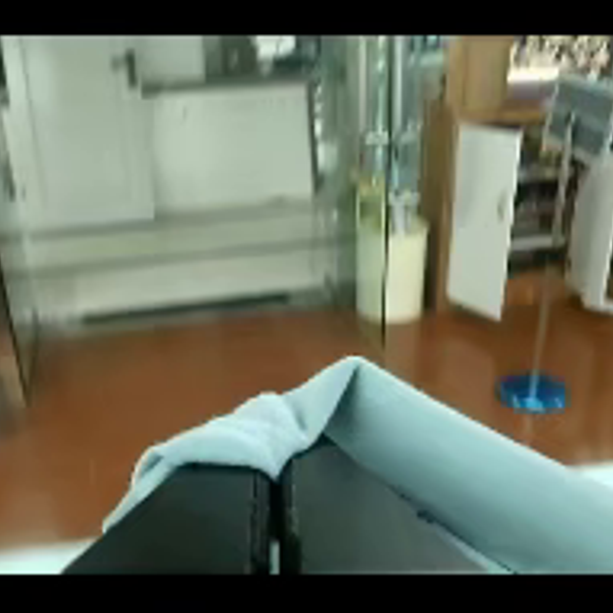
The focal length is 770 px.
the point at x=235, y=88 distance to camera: 98.2 inches
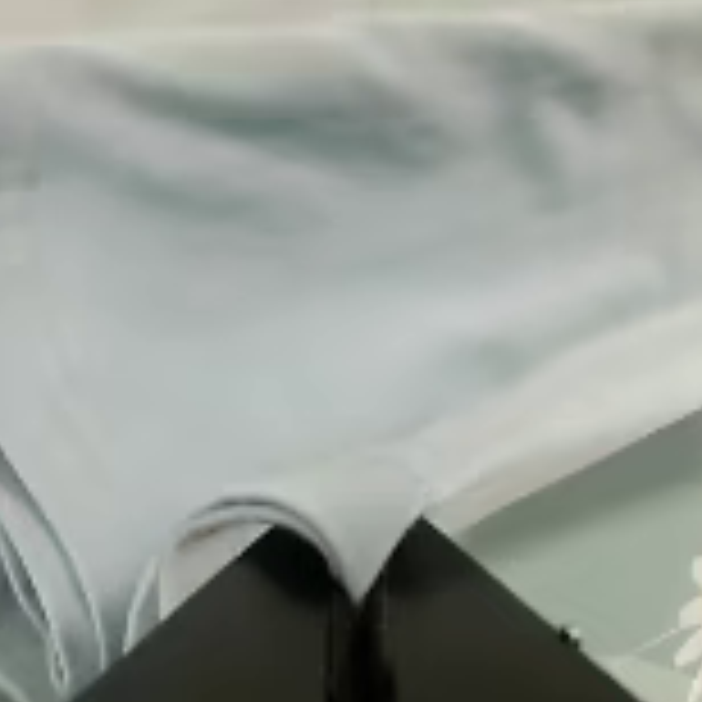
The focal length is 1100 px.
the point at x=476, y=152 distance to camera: 12.7 inches
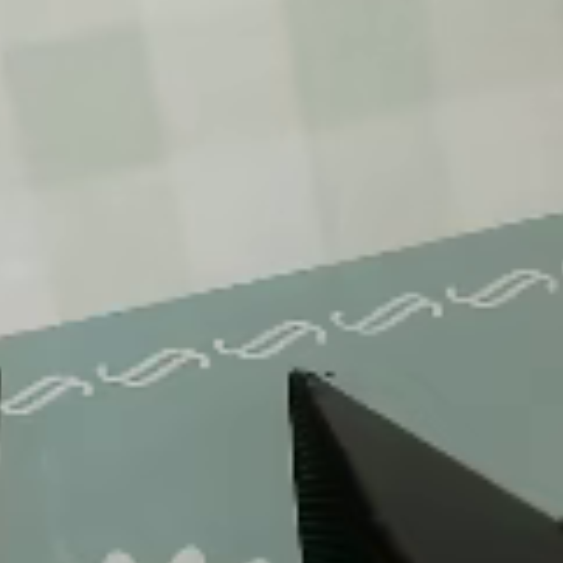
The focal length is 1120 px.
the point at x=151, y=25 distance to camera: 11.7 inches
